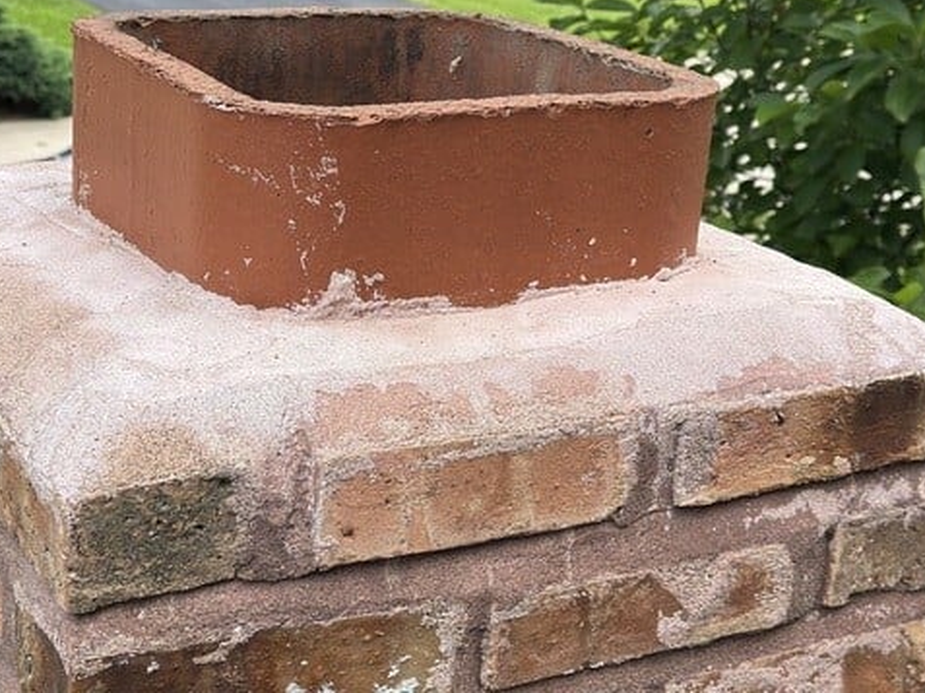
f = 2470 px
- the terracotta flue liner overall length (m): 0.4
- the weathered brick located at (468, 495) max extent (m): 0.2
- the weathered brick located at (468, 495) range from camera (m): 1.5
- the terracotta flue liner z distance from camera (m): 1.5
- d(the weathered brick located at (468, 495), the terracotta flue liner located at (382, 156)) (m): 0.2
